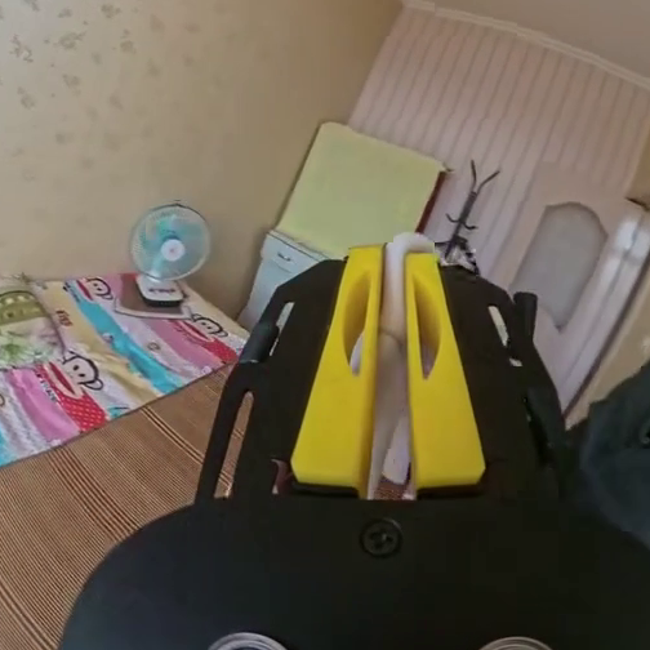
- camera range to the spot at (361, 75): 8.3 feet
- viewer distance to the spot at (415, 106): 8.0 feet
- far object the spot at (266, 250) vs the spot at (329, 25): the spot at (266, 250)
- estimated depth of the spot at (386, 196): 7.9 feet
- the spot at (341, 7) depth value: 6.2 feet
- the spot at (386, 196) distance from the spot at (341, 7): 4.7 feet
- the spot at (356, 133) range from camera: 7.9 feet
